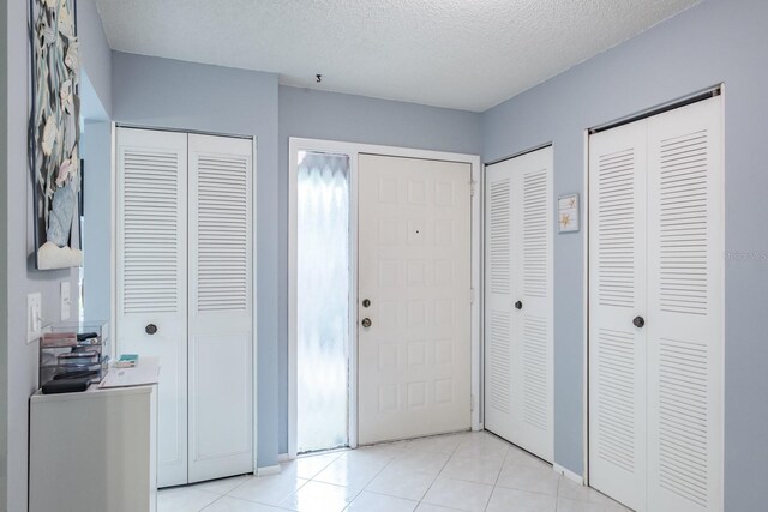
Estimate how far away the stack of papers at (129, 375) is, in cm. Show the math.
Endpoints: (102, 379), (159, 374)
True size ~ 20.2 cm
Size in pixels = sqrt((159 - 102)**2 + (379 - 374)**2) = 57 px
Focal length ~ 470 px
Distance = focal length * true size / size in pixels = 470 * 20.2 / 57 = 166.6 cm
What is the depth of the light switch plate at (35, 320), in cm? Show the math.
Endpoints: (34, 292), (34, 340)
True size ~ 13.6 cm
Size in pixels = 340 - 292 = 48 px
Distance = focal length * true size / size in pixels = 470 * 13.6 / 48 = 133.2 cm
